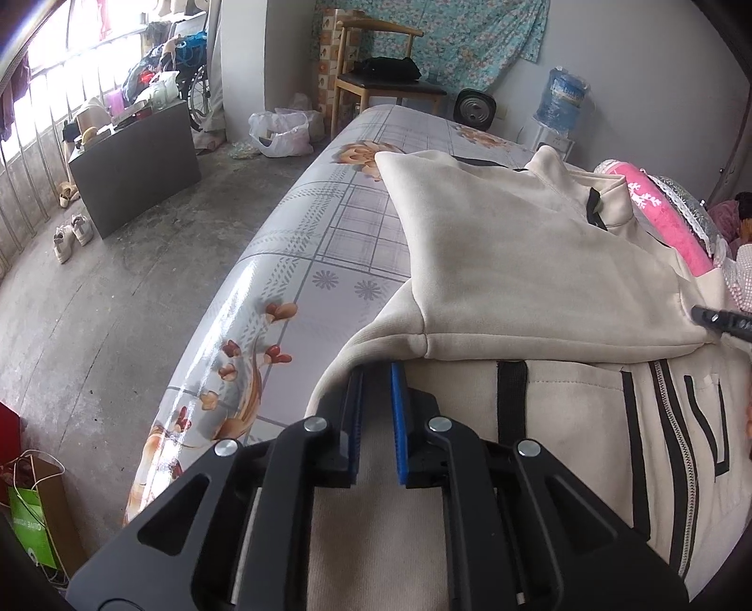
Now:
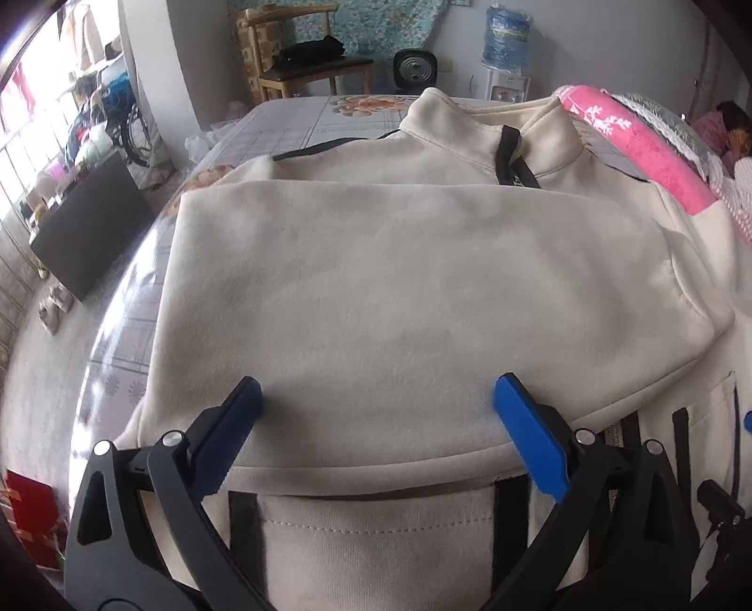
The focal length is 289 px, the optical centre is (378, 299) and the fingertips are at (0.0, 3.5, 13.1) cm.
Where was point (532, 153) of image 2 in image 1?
[604, 210]
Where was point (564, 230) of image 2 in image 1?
[626, 261]
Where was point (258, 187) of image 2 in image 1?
[459, 173]
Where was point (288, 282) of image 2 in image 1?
[501, 240]
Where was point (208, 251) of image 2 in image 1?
[441, 201]
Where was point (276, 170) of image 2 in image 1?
[460, 166]
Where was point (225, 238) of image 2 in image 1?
[447, 197]
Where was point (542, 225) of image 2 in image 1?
[615, 255]
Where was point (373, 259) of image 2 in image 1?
[541, 243]
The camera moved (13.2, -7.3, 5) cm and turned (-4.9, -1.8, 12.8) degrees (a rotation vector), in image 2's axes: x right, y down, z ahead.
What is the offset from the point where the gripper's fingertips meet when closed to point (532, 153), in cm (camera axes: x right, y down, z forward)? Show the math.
In image 1: (604, 210)
Lens distortion: too large to triangulate
Depth by eye ≈ 20.7 cm
Right of the camera ≈ 13.8 cm
Down from the camera ≈ -13.0 cm
From the fingertips = (right, down, depth) - fingertips = (13.8, -13.0, 20.7) - (0.0, 3.5, 13.1) = (13.8, -16.5, 7.6) cm
Between the fingers? no
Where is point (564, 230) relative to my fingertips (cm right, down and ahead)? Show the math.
In image 1: (626, 261)
Lens distortion: too large to triangulate
Depth by eye ≈ 15.4 cm
Right of the camera ≈ 12.0 cm
Down from the camera ≈ -4.5 cm
From the fingertips = (right, down, depth) - fingertips = (12.0, -4.5, 15.4) - (0.0, 3.5, 13.1) = (12.0, -8.0, 2.3) cm
Between the fingers? no
